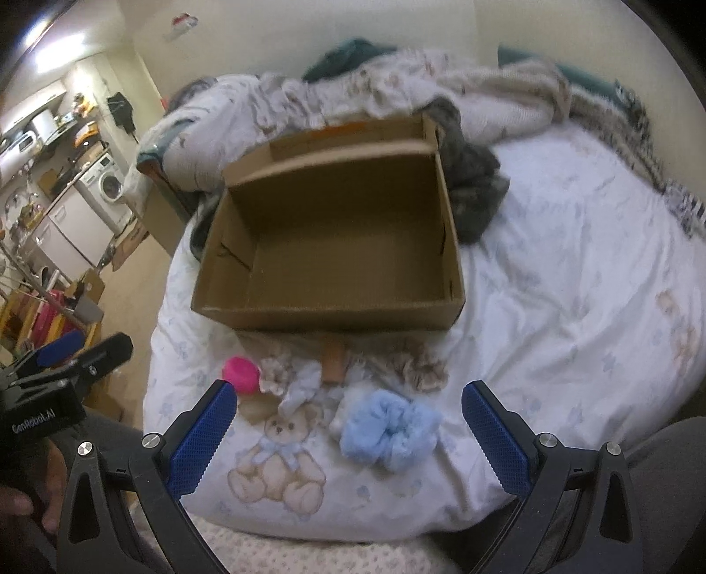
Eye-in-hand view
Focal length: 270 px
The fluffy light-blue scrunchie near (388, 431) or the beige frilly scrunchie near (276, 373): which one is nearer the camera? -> Should be the fluffy light-blue scrunchie.
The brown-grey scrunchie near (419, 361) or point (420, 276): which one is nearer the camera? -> Should be the brown-grey scrunchie near (419, 361).
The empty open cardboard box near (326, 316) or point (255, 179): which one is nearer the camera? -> Should be the empty open cardboard box near (326, 316).
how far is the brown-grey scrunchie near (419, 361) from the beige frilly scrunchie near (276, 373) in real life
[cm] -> The distance is about 14.8 cm.
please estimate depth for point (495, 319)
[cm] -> Close to 28.0 cm.
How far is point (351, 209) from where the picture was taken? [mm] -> Point (351, 209) sits about 370 mm away.
